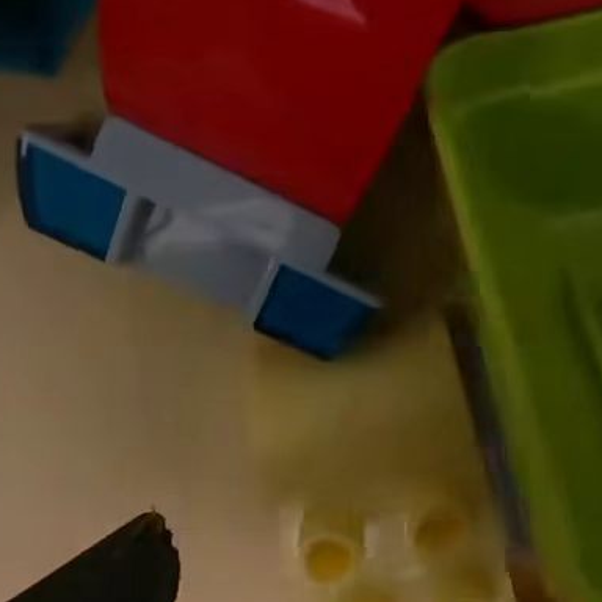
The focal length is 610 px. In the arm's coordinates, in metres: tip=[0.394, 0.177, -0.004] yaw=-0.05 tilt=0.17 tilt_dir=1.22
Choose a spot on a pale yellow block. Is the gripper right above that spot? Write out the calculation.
Pale yellow block: at (380, 551)
Spot straight below the gripper: (396, 549)
Gap right in the picture ≈ -0.003 m
Gap up in the picture ≈ 0.002 m
Picture right, in the arm's axes = (cos(yaw), sin(yaw)) = (cos(-0.05), sin(-0.05)) = (0.999, -0.050)
Picture up, in the arm's axes = (-sin(yaw), cos(yaw)) = (0.050, 0.999)
Move = gap right · picture right + gap up · picture up = -0.003 · (0.999, -0.050) + 0.002 · (0.050, 0.999) = (-0.003, 0.002) m
Target = tip + move = (0.394, 0.177) + (-0.003, 0.002) = (0.391, 0.179) m
Distance to move = √((-0.003)² + 0.002²) = 0.004 m
Lined up (within 0.02 m)? 0.004 < 0.02, so yes
